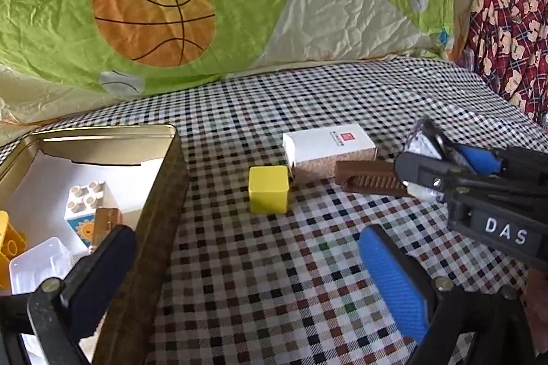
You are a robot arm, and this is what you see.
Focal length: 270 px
Q: Is it the gold tin or the white box that's closer to the camera?
A: From the camera's viewpoint, the closer of the gold tin and the white box is the gold tin.
Q: The brown comb vs the white studded block, which is nearer the lens?
A: Between the brown comb and the white studded block, the one that comes first in depth is the white studded block.
Q: Determine whether the yellow cube is narrower than 67mm.
A: yes
